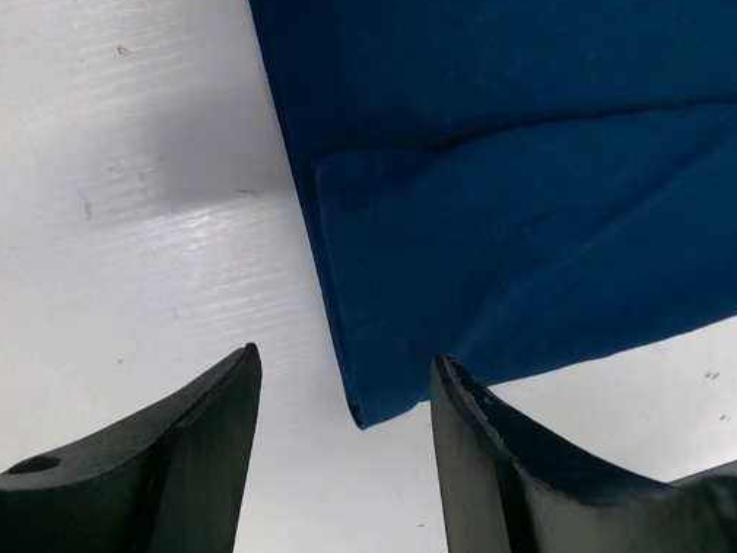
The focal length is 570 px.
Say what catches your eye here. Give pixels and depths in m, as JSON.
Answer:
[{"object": "navy blue cloth t-shirt", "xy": [559, 206], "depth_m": 0.230}]

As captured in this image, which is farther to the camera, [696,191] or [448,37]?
[696,191]

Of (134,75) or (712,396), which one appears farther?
(712,396)

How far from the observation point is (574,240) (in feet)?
0.788

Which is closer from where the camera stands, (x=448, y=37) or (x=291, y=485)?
(x=448, y=37)

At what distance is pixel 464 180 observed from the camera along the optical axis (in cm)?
21.6

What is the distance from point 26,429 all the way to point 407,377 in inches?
6.27

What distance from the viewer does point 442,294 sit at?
0.239 meters

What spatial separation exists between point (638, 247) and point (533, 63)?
0.326ft

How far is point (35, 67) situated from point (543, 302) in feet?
0.688

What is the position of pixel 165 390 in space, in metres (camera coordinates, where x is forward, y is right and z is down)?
(0.234, -0.084, 0.047)

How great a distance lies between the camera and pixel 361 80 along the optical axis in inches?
7.60

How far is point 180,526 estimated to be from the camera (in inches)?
3.44

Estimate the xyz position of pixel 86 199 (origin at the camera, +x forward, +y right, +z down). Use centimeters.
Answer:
(19.1, -9.4, -2.6)

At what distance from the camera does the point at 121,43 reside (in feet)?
0.566

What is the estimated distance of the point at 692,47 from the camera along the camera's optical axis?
215 mm

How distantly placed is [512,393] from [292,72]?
184 millimetres

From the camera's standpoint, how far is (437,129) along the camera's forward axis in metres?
0.207
